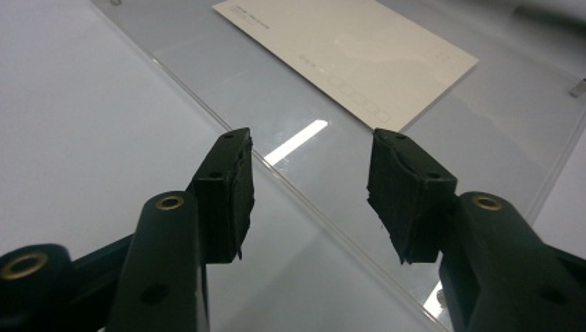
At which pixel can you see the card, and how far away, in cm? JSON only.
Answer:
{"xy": [346, 47], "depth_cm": 23.9}

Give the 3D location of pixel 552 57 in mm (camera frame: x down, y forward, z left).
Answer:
(-98, 268, -233)

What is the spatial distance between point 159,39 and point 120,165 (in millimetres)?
113

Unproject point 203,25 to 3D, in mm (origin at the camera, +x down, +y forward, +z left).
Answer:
(-111, 237, 71)

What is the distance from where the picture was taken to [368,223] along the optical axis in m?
0.155

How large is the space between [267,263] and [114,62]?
17.1 centimetres

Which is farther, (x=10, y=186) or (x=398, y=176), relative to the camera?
(x=10, y=186)

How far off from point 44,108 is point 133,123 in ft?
0.173

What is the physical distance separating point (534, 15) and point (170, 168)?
1.259 feet

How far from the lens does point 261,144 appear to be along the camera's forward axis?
0.176 meters

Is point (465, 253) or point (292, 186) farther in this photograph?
point (292, 186)

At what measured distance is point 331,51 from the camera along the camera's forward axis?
9.19 inches

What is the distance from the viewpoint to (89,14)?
230 mm

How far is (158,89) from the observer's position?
0.633 ft

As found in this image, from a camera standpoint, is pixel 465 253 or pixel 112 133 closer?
pixel 465 253

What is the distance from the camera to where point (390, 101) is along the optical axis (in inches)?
8.22

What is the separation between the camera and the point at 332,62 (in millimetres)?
226

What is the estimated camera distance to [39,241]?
133 mm
